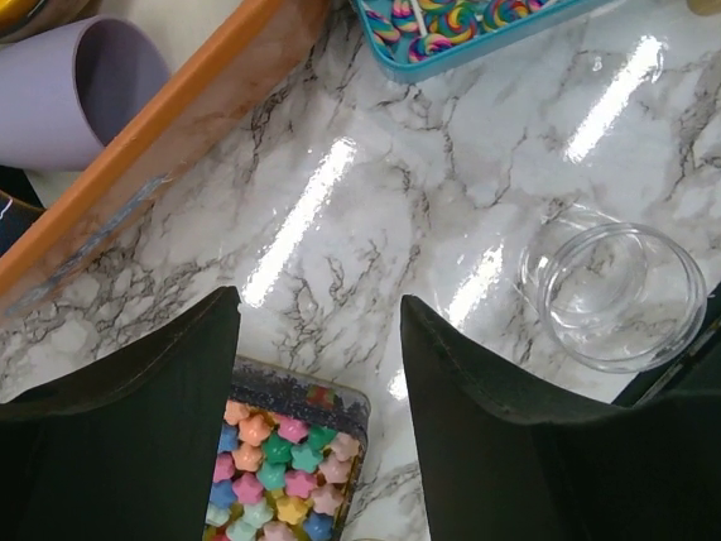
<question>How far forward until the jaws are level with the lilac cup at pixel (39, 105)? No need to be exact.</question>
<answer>0.12 m</answer>
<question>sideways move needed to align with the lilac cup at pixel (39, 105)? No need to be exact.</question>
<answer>0.14 m left</answer>
